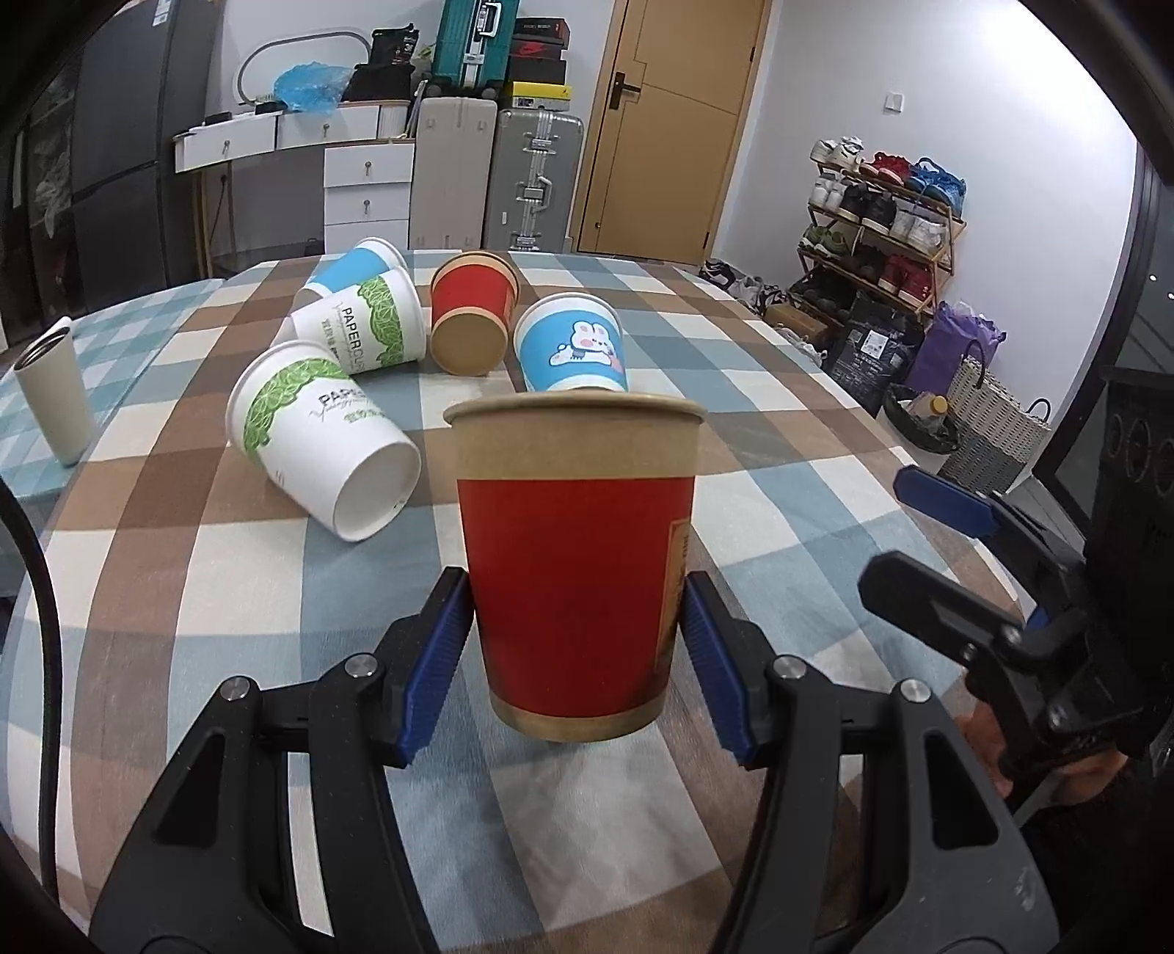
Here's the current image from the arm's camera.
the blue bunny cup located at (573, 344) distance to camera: 28 centimetres
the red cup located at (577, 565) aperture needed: 5 centimetres
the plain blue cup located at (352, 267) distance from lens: 34 centimetres
